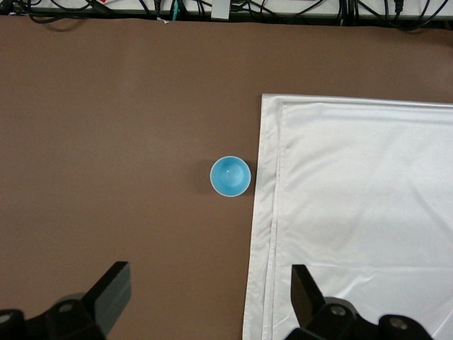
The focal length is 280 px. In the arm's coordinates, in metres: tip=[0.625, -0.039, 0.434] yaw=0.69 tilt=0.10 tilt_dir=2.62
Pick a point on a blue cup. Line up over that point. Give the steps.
Blue cup: at (230, 173)
Going straight down, the gripper lands at: (231, 203)
Gap right in the image ~ -0.001 m
Gap up in the image ~ 0.066 m
Image right, in the arm's axes = (cos(yaw), sin(yaw)) = (cos(0.69), sin(0.69)) = (0.771, 0.637)
Image up, in the arm's axes = (-sin(yaw), cos(yaw)) = (-0.637, 0.771)
Move = gap right * image right + gap up * image up = -0.001 * (0.771, 0.637) + 0.066 * (-0.637, 0.771) = (-0.043, 0.050) m
Goal = tip + move = (0.625, -0.039) + (-0.043, 0.050) = (0.582, 0.011) m
Distance to move = sqrt((-0.043)**2 + 0.050**2) = 0.066 m
Lined up to begin with (within 0.02 m)? 0.066 >= 0.02, so no
